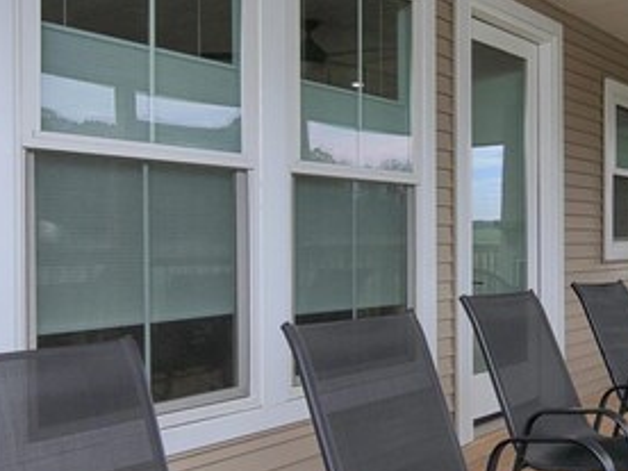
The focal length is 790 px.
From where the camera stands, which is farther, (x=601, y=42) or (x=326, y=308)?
(x=601, y=42)

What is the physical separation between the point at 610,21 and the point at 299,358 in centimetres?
444

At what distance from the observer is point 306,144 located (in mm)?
3535

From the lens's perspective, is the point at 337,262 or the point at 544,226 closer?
the point at 337,262

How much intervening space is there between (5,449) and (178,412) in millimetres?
1506

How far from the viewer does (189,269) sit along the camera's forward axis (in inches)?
124

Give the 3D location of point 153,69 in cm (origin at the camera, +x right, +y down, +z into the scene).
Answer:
(-55, -60, 301)

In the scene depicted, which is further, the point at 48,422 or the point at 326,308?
the point at 326,308

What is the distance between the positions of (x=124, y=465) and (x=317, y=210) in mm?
2023

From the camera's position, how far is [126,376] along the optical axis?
5.84ft

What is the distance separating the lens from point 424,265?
4037mm

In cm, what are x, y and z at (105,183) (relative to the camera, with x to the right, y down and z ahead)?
(-68, -18, 290)

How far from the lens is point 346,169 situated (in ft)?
12.1

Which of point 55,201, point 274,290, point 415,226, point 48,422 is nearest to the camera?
point 48,422

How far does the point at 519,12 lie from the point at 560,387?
2661 millimetres

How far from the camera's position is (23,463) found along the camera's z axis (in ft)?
5.27

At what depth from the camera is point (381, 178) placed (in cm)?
384

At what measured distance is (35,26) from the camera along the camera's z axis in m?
2.69

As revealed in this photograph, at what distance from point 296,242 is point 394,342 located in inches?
46.8

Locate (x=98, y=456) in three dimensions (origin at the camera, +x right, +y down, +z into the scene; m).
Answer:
(-0.40, 0.43, 1.69)

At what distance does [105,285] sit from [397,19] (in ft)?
6.71

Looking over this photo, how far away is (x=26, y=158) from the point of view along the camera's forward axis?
2.70 metres

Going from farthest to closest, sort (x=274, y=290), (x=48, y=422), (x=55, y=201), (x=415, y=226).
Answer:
1. (x=415, y=226)
2. (x=274, y=290)
3. (x=55, y=201)
4. (x=48, y=422)
